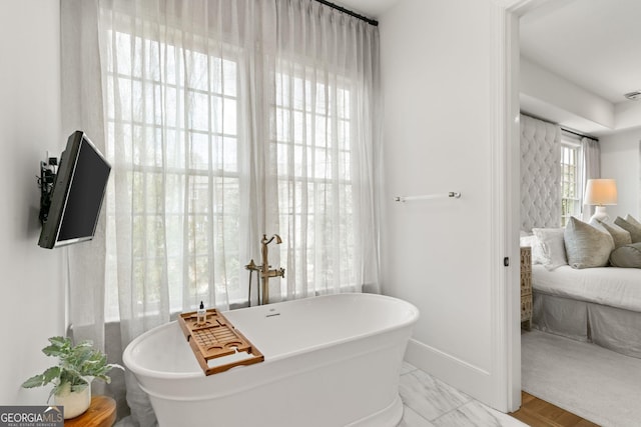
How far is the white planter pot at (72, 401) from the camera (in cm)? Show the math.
Endpoints: (53, 399), (91, 399)
Physical span ≈ 13.6 cm
Span in the image = 91 - 53 = 38 px
Focal length ≈ 320 px
Depth = focal length * physical span / span in the image = 320 * 13.6 / 38 = 114.5 cm
